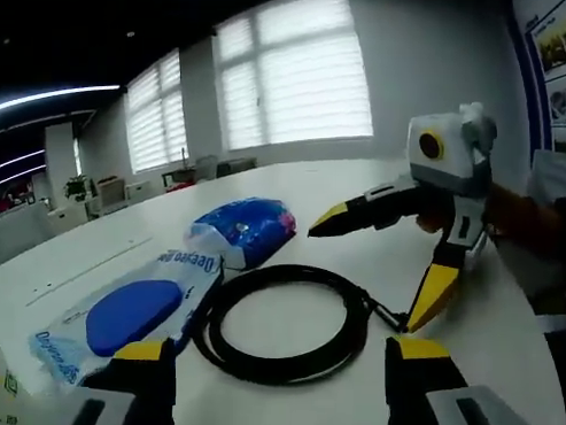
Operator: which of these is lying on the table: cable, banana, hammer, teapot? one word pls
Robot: Cable
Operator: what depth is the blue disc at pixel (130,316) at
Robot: About 0.6 ft.
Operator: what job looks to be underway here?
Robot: The gripper on the right seems to be handling the end of the coiled black cable.
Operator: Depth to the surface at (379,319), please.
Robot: About 0.5 ft.
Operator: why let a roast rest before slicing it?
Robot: So it keeps its juices
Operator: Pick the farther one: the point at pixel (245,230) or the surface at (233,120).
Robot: The surface at (233,120).
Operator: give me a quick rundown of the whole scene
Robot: A white table in an office-like room holds a coiled black cable, a crinkly blue package and a clear printed bag with a blue oval item on it. A white and black gripper with yellow fingertips reaches in from the right, and another pair of yellow-tipped fingers shows at the bottom edge. Windows with pale blinds are in the background.
